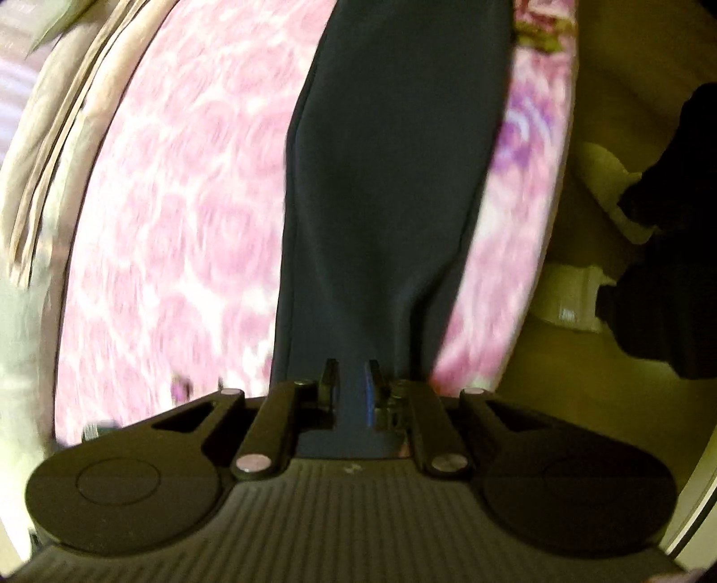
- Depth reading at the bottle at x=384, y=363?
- no bottle in view
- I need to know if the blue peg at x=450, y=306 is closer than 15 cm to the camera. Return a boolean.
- not in frame
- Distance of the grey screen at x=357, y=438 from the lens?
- can't see any grey screen
